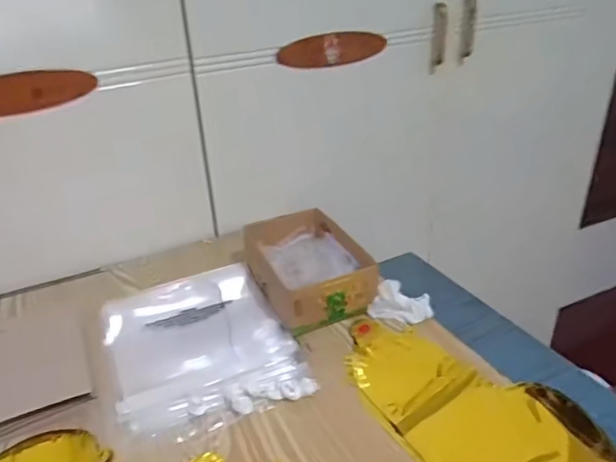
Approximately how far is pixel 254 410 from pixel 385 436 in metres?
0.14

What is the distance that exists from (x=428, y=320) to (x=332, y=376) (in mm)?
151

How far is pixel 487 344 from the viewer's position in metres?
0.70

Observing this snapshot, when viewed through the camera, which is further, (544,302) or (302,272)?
(544,302)

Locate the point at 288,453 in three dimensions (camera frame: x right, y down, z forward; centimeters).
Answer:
(-1.9, 21.2, 49.5)

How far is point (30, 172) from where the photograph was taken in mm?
713

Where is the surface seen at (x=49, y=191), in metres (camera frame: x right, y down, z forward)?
(-0.370, -0.056, 0.734)

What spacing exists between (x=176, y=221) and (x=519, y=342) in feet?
1.74

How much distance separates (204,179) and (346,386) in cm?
42.4

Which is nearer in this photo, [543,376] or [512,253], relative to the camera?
[543,376]

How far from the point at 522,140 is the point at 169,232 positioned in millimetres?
981

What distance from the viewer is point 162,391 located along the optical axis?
1.858ft

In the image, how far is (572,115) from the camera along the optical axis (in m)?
1.30

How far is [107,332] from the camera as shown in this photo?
24.76 inches

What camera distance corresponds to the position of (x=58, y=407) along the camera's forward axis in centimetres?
54.8

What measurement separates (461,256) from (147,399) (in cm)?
122.6

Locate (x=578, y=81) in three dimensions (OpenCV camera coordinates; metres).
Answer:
(0.627, -0.348, 1.221)

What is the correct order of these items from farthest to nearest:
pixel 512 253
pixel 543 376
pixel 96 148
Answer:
pixel 512 253 > pixel 96 148 > pixel 543 376

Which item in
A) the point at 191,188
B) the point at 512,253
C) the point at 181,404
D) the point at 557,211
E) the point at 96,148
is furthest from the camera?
the point at 512,253

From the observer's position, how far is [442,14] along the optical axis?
894 millimetres

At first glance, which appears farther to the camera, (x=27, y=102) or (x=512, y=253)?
(x=512, y=253)

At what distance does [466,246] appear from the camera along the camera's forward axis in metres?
1.58

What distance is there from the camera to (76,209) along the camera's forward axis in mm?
755
